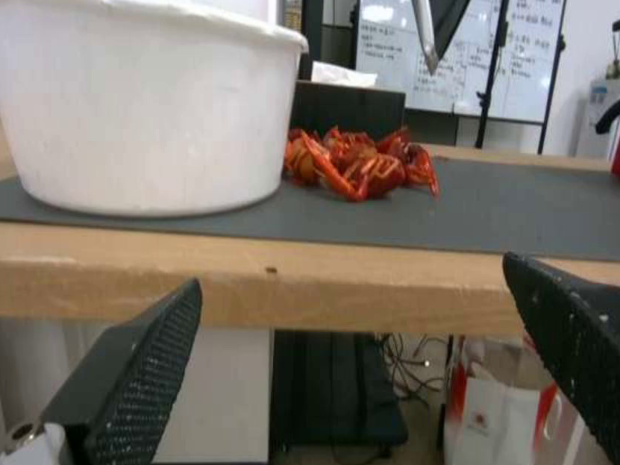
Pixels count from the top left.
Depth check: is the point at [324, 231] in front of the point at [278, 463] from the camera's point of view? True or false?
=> True
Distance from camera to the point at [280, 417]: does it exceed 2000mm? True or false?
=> False
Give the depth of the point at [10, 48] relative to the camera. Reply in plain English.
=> It's roughly 180mm from the lens.
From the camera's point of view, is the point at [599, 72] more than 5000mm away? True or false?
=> False
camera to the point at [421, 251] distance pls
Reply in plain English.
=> I'd estimate 212mm.
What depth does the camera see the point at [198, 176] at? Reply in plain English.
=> Depth: 218mm.
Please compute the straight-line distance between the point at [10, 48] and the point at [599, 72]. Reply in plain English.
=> Roughly 3464mm.
